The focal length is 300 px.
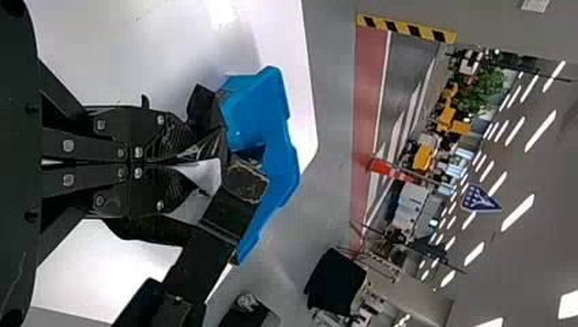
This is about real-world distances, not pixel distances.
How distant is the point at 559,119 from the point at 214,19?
7029 mm

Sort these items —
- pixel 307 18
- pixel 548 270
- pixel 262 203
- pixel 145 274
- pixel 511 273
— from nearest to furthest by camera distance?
pixel 145 274 < pixel 262 203 < pixel 307 18 < pixel 548 270 < pixel 511 273

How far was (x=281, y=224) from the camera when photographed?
9.719ft

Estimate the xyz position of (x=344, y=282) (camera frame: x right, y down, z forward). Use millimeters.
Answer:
(853, 1876, 4576)

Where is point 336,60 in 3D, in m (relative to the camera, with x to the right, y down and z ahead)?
(0.403, -0.880, 2.542)

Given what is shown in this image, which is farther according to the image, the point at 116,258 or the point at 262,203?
the point at 262,203

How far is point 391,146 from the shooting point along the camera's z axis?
5.959 metres

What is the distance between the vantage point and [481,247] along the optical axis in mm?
5750

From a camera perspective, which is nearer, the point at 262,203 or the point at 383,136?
the point at 262,203

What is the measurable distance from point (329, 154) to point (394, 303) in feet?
15.420

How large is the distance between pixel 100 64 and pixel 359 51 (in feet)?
9.559

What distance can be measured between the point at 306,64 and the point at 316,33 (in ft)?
5.495

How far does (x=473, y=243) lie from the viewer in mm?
6136

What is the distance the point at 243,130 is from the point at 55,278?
0.335 metres

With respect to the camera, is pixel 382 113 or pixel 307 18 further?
pixel 382 113

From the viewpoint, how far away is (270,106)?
1.619 ft

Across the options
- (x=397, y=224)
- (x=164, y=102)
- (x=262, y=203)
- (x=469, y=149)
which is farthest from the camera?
(x=469, y=149)

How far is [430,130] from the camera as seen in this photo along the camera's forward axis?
8.812 metres

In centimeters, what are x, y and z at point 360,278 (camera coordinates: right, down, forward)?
(110.7, 181.2, 457.2)

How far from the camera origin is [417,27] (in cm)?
225.2

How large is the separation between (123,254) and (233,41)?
1.132 feet

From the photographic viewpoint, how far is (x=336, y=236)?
5033 millimetres

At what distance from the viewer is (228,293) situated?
2.595 meters
